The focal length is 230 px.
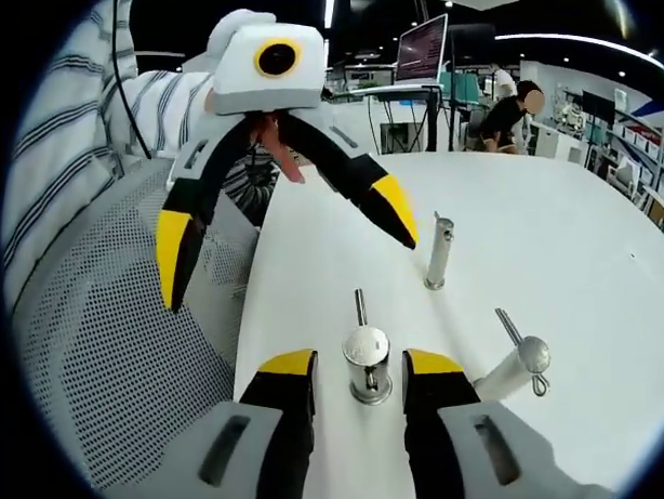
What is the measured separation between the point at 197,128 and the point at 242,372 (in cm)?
17.5

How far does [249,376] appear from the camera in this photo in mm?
142

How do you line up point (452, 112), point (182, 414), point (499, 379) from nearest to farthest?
point (499, 379) → point (182, 414) → point (452, 112)

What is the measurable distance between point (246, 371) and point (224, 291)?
104 mm

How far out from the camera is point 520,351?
6.6 centimetres

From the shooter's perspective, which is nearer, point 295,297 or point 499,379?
point 499,379

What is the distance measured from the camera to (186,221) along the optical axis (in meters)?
0.10

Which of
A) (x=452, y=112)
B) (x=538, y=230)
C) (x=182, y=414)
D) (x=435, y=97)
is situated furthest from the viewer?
(x=452, y=112)

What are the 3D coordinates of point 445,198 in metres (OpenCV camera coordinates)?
(0.165, -0.075, 0.302)

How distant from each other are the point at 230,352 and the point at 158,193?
7.05 inches

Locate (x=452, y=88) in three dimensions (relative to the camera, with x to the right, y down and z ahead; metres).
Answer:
(0.885, -1.231, 1.239)

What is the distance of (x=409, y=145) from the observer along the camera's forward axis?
2.00m

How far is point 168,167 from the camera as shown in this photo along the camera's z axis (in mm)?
197

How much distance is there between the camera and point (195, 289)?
195 mm

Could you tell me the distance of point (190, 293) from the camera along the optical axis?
18.9cm

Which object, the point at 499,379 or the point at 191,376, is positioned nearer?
the point at 499,379

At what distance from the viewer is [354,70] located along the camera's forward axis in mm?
3984

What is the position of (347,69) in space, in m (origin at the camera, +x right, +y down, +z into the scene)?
(0.272, -4.014, 3.970)

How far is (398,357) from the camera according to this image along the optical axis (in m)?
0.14

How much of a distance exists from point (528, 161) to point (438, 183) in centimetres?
42.8

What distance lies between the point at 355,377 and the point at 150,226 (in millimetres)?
217

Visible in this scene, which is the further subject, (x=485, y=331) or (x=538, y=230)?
(x=538, y=230)

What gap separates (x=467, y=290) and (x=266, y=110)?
0.703 feet
